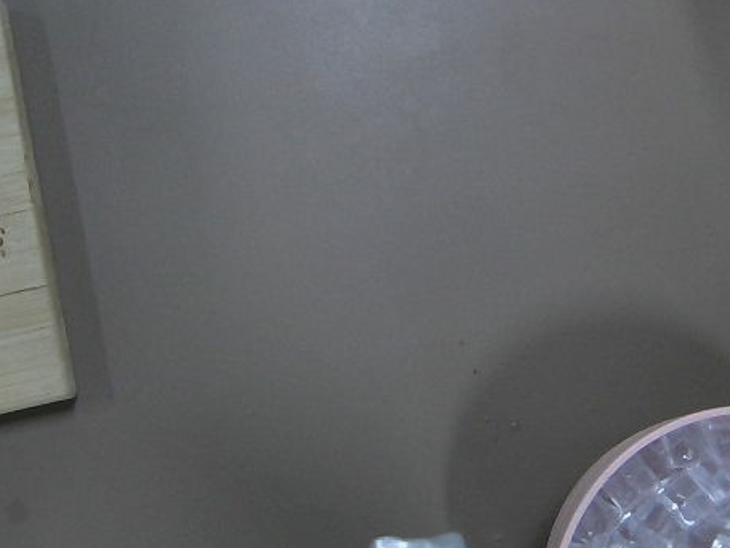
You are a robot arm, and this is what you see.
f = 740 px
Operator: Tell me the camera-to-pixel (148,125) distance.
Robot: 17.3 inches.
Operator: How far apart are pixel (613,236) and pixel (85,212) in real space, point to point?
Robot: 12.4 inches.
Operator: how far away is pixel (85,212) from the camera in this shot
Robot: 17.1 inches.
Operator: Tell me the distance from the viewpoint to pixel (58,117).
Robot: 17.3 inches.
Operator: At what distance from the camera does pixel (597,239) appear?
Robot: 17.5 inches.
